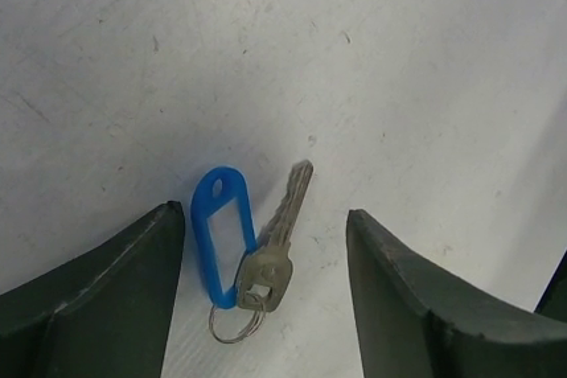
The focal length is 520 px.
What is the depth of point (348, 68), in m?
0.186
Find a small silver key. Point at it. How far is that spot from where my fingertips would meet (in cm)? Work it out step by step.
Where the fingertips would meet: at (261, 217), depth ≈ 14.9 cm
Small silver key: at (264, 271), depth ≈ 17.5 cm
Forward = object depth − fingertip depth = 17.5 − 14.9 = 2.6 cm
Right of the fingertips ≈ 0.0 cm
Down from the fingertips ≈ 2.1 cm
Total distance = √(forward² + right² + down²) = √(2.6² + 0.0² + 2.1²) = 3.3 cm
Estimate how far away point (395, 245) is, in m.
0.111
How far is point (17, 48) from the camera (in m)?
0.122
